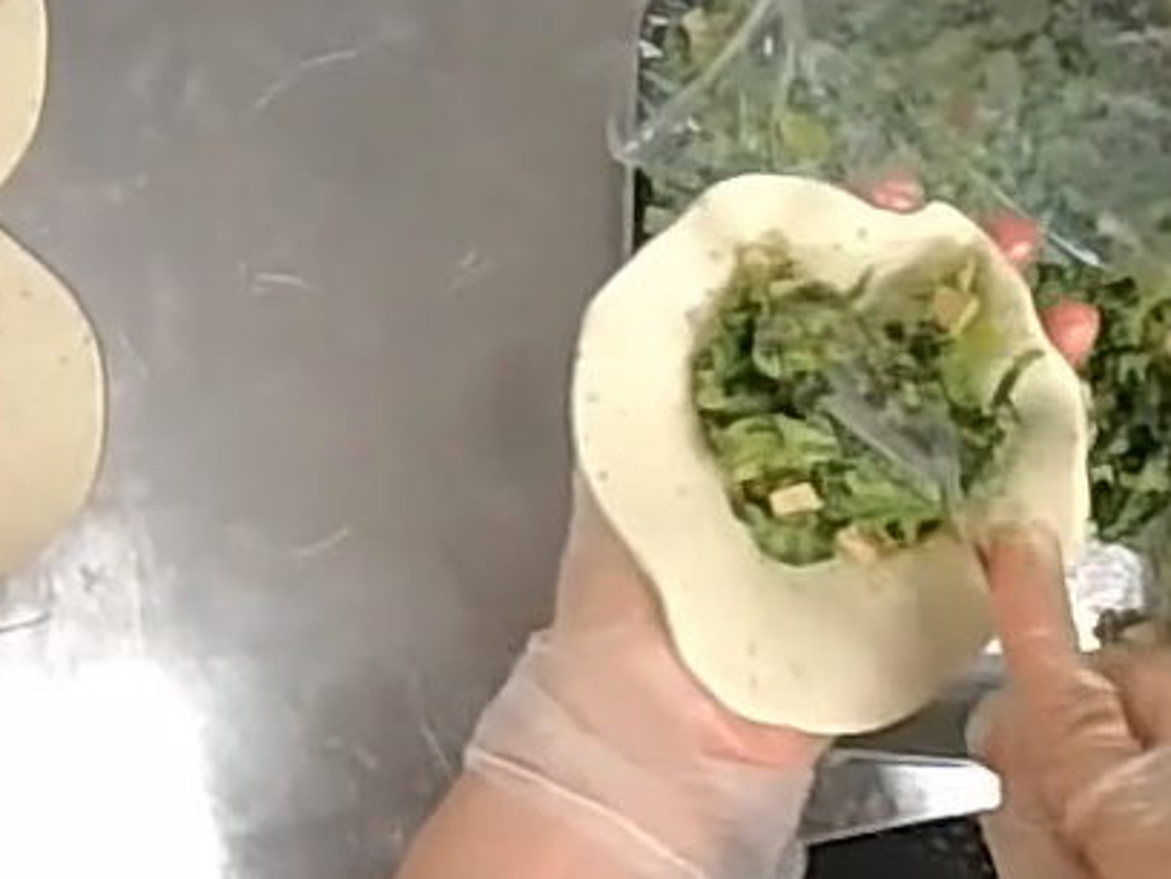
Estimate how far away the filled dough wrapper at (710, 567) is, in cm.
37.2
